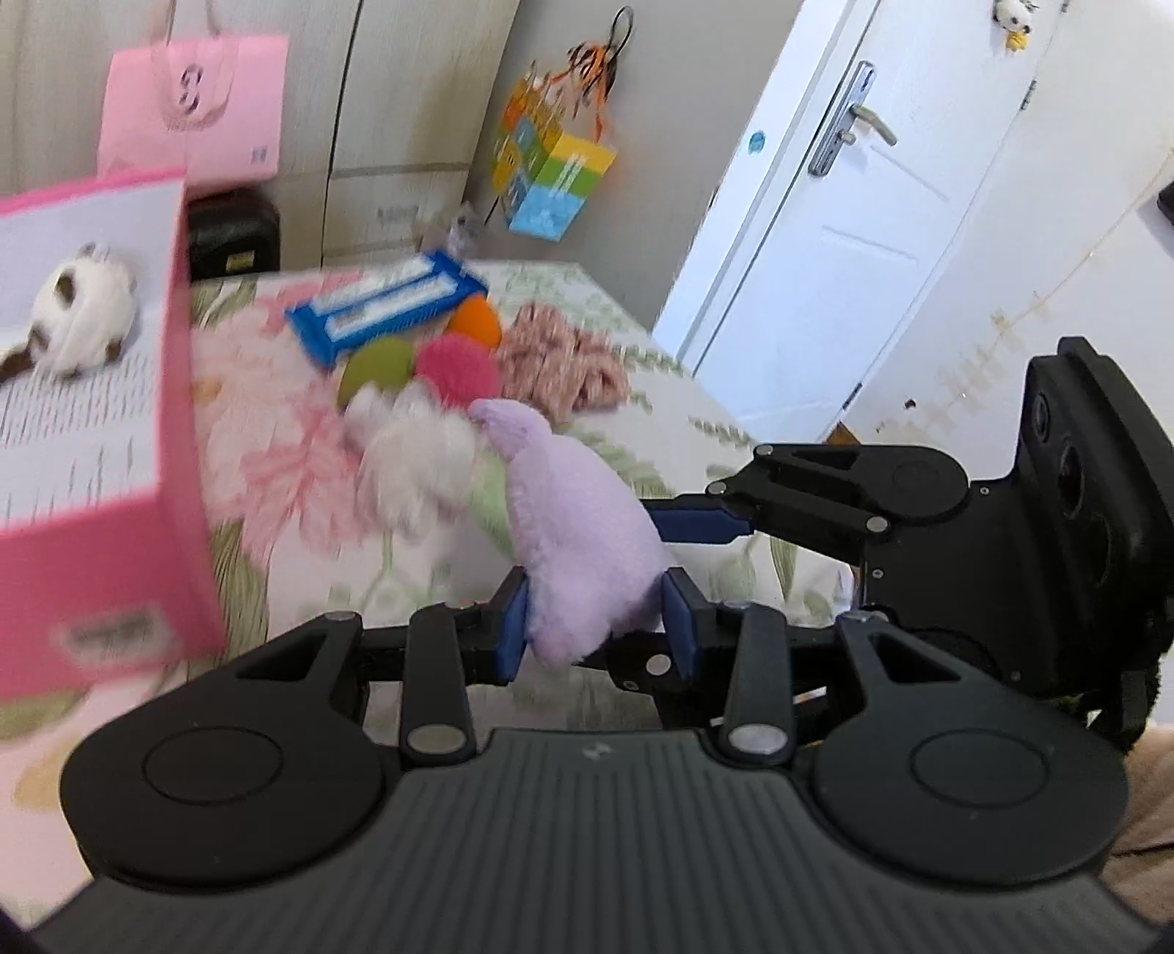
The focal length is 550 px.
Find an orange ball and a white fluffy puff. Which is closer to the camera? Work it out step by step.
Orange ball: pixel (475, 319), depth: about 34.7 cm
White fluffy puff: pixel (417, 448), depth: about 25.3 cm
Depths: 25.3 < 34.7
Closer to the camera: white fluffy puff
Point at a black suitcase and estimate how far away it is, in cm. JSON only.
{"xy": [234, 230], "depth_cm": 66.0}
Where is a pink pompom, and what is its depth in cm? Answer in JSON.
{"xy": [458, 365], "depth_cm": 30.7}
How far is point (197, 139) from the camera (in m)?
0.563
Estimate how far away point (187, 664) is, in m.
0.170
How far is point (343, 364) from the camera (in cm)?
33.1
